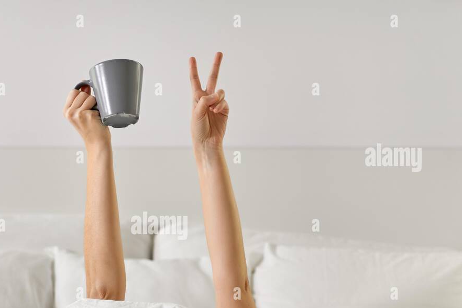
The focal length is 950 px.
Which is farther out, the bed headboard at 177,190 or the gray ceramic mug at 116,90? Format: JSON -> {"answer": "bed headboard"}
